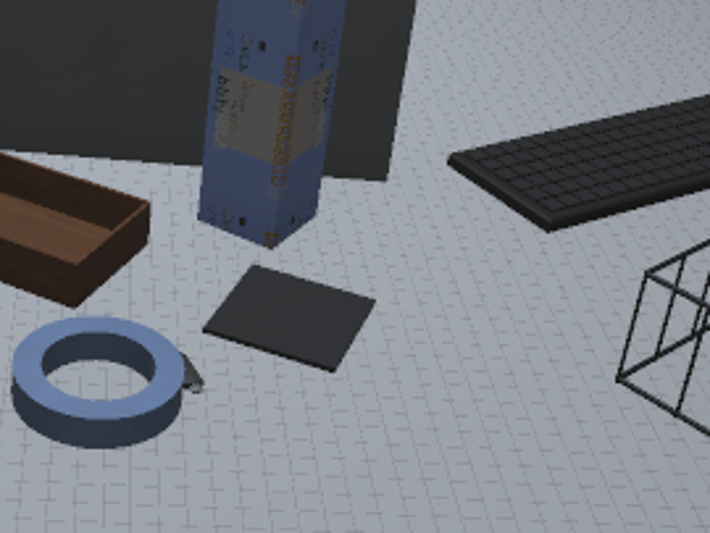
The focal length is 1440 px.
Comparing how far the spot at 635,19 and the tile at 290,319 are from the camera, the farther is the spot at 635,19.
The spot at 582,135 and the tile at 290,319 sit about 42.8cm from each other.
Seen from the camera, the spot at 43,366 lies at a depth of 94.8cm.
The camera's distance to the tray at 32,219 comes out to 112.6cm.
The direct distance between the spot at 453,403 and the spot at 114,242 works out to 27.4cm.
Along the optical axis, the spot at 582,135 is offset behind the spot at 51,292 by 32.6cm.
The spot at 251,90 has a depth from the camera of 108.6cm.
